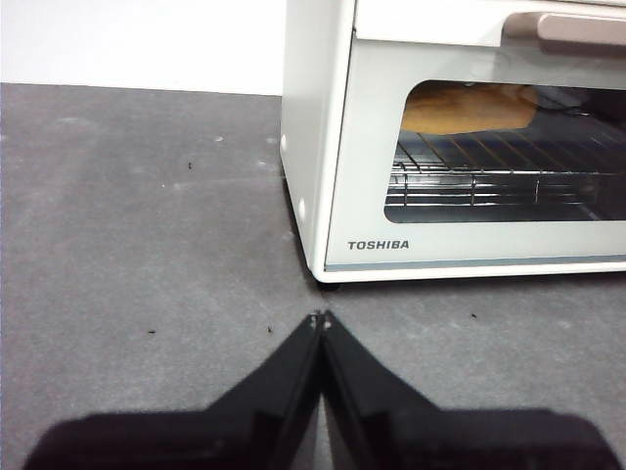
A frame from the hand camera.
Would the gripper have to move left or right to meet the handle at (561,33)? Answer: right
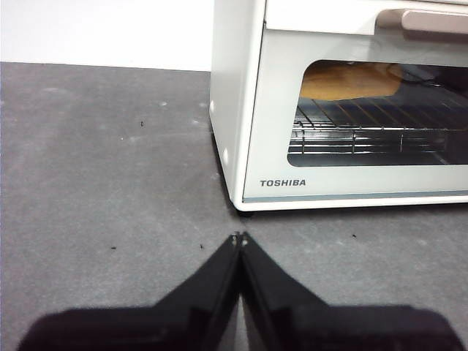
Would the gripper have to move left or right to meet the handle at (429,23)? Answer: right
